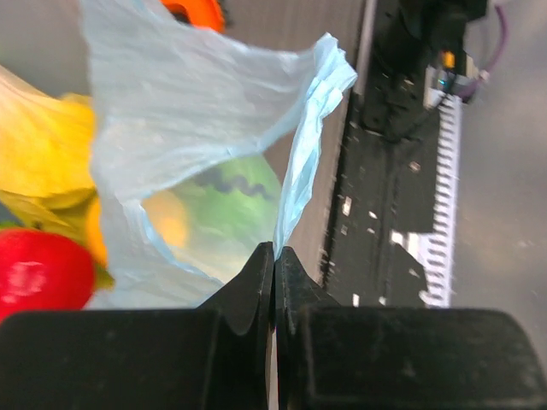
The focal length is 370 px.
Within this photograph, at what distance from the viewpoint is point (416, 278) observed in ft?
1.215

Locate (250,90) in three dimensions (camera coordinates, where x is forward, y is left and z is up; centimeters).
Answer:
(17.5, 1.1, 5.4)

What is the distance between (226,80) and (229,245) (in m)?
0.146

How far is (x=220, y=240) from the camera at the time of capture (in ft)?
0.947

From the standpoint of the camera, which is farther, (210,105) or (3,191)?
(3,191)

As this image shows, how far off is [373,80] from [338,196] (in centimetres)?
14.0

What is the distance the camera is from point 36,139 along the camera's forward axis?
26.5 centimetres

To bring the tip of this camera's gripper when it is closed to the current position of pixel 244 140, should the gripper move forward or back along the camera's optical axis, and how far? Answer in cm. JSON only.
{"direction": "forward", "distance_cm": 2.3}

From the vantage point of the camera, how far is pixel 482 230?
0.395 metres

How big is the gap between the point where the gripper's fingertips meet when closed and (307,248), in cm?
21.9

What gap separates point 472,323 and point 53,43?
1.492 ft

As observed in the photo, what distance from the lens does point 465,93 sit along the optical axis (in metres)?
0.433

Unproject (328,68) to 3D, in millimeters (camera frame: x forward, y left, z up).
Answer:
(135, -20, 50)

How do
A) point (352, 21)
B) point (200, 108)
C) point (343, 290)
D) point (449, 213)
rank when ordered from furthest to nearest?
point (352, 21)
point (449, 213)
point (343, 290)
point (200, 108)

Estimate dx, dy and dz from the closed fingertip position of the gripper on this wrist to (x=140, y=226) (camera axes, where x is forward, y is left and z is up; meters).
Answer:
(0.014, 0.058, 0.009)

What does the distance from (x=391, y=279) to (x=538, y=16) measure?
0.420 m

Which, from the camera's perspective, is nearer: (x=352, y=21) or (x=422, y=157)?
(x=422, y=157)

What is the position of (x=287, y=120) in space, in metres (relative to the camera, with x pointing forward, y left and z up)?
(0.168, -0.006, 0.039)

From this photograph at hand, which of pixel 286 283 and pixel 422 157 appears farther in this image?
pixel 422 157

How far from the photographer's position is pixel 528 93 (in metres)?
0.449

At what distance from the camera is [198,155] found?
169mm

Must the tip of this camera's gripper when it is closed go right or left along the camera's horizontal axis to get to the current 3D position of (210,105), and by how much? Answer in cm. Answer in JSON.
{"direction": "left", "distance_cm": 2.9}

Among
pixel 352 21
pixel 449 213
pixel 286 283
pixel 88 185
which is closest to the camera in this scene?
pixel 286 283

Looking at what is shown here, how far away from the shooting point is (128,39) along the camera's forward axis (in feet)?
0.603

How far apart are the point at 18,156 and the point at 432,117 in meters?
0.398

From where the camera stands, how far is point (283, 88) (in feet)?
0.564

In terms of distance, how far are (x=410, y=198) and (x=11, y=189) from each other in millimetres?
353
